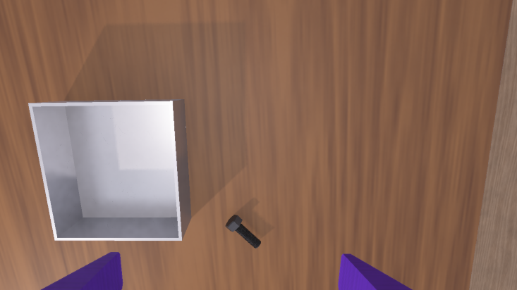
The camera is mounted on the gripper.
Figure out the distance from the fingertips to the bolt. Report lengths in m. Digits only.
0.105
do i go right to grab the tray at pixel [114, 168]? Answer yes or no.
No.
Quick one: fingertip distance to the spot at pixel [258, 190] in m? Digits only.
0.109
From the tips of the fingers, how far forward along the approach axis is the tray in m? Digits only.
0.107
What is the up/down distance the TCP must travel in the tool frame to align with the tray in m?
0.015 up
